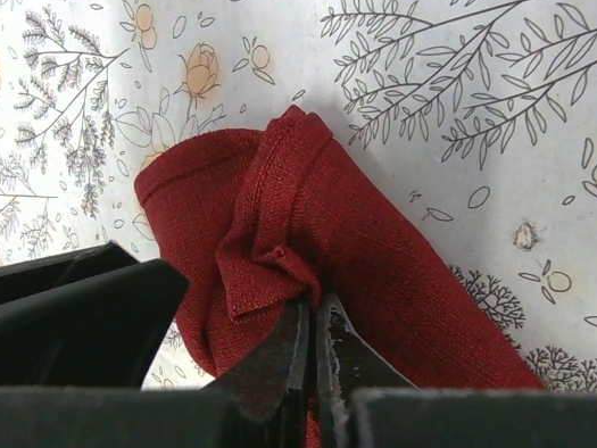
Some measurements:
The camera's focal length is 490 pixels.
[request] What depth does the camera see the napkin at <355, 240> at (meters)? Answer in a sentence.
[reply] The camera sees the napkin at <355, 240> at a depth of 0.135 meters.
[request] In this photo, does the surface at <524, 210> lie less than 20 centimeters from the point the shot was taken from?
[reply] yes
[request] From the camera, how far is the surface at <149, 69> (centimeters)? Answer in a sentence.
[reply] The z-distance from the camera to the surface at <149, 69> is 20.4 centimeters.
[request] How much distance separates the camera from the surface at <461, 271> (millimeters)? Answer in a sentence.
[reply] The distance from the camera to the surface at <461, 271> is 137 millimeters.
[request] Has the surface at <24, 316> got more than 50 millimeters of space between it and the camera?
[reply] yes
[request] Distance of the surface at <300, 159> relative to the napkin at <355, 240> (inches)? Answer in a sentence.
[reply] The distance of the napkin at <355, 240> from the surface at <300, 159> is about 1.1 inches.
